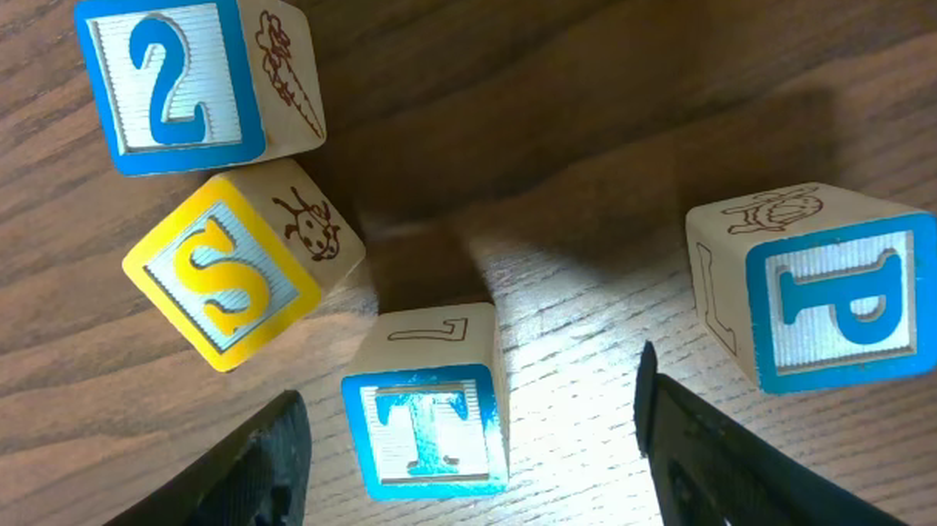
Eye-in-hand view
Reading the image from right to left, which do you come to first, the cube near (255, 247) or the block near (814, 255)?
The block.

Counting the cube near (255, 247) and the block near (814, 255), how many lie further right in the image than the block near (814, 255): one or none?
None.

